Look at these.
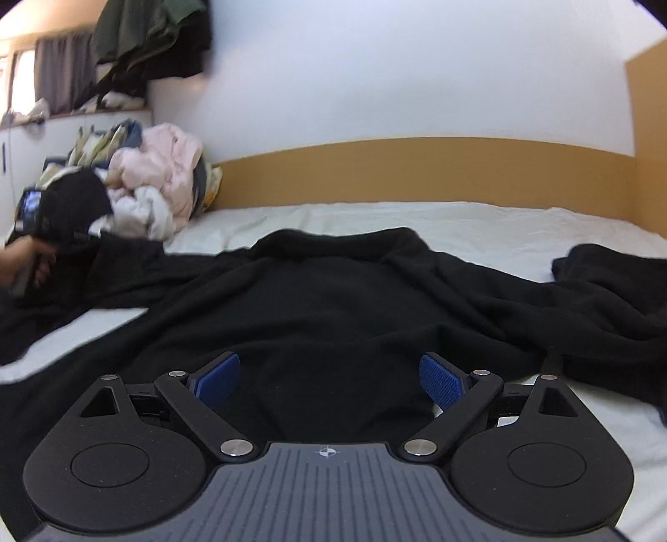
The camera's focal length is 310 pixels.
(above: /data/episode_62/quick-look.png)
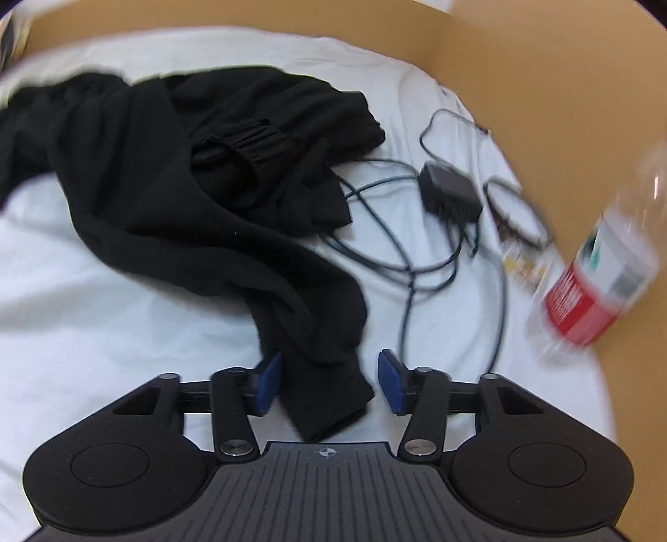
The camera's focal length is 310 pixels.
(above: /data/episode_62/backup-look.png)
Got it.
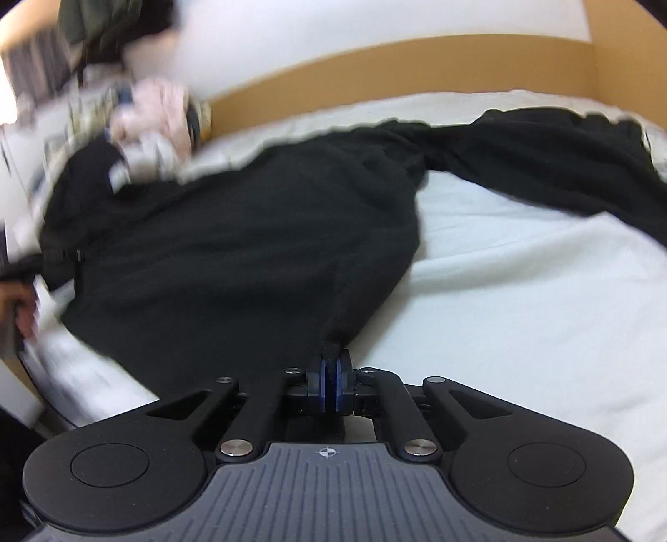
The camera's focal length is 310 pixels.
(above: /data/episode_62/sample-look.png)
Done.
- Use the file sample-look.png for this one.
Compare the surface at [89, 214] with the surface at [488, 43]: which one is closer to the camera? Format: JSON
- {"result": "surface at [89, 214]"}
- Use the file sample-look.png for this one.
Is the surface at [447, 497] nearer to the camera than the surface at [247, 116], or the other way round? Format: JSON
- {"result": "surface at [447, 497]"}
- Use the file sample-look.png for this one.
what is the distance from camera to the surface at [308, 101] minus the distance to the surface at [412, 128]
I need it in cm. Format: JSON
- {"result_cm": 65.9}
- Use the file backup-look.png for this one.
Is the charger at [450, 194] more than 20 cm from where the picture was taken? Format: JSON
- {"result": true}
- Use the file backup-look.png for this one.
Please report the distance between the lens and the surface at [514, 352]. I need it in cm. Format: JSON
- {"result_cm": 19.0}
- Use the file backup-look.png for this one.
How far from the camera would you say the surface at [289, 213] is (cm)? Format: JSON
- {"result_cm": 20.6}
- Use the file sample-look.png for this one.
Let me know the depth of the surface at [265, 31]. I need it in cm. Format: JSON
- {"result_cm": 90.3}
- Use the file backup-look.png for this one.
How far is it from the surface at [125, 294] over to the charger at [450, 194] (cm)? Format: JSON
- {"result_cm": 26.0}
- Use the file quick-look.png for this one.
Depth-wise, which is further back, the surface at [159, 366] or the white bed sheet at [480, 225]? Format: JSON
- {"result": "white bed sheet at [480, 225]"}
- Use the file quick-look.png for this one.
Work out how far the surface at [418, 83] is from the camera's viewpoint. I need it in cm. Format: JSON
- {"result_cm": 77.8}
